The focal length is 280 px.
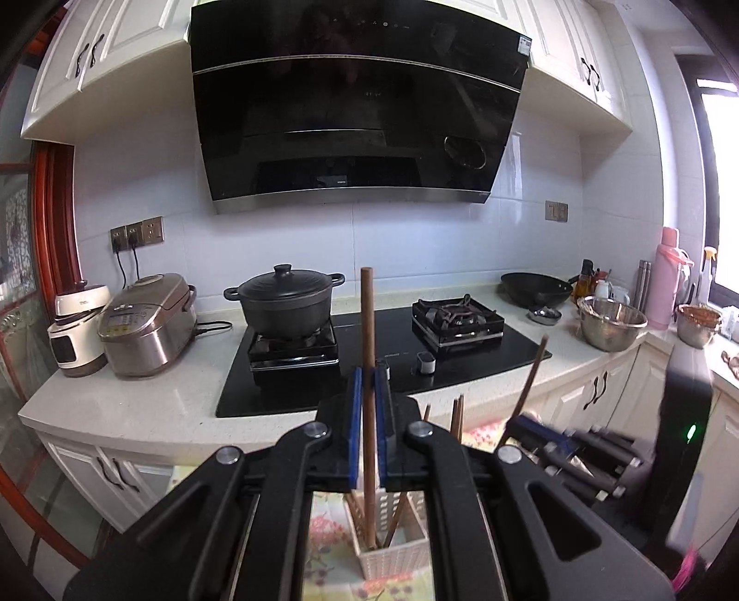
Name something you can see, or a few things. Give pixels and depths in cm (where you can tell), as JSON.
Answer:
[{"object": "white slotted utensil basket", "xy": [393, 553]}, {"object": "black hob", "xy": [384, 361]}, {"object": "brown wooden chopstick", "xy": [367, 324]}, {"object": "wok", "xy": [536, 289]}, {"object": "rice cooker", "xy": [148, 324], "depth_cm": 53.2}, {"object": "range hood", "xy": [356, 102], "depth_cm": 58.8}]

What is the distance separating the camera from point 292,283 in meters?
0.626

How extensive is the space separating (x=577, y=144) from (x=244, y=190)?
1.554 metres

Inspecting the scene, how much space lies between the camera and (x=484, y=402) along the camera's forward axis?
0.499 metres

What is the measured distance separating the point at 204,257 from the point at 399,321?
0.687 meters

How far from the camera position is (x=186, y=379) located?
0.579m

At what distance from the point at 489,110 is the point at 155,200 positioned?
3.661 ft

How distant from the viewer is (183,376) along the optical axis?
59.1cm

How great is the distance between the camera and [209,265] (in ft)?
2.828

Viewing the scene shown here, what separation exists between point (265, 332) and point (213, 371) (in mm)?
181

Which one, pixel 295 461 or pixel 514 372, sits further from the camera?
pixel 514 372

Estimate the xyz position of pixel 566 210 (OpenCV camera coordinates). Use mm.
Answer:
(977, -461, 1103)

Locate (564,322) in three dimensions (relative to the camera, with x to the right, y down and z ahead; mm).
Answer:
(666, 63, 801)

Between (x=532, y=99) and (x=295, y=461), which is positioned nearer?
(x=295, y=461)

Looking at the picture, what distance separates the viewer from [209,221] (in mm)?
815

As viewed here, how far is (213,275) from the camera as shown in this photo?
34.46 inches

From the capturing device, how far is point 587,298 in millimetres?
718

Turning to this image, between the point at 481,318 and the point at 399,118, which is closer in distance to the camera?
the point at 399,118
